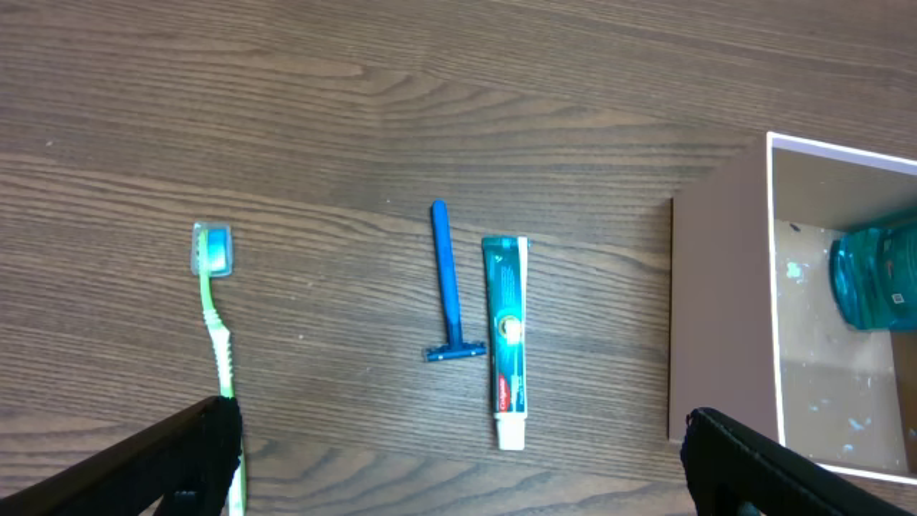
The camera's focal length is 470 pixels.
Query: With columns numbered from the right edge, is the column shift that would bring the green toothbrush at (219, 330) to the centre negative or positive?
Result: negative
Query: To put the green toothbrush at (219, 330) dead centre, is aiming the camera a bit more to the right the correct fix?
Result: no
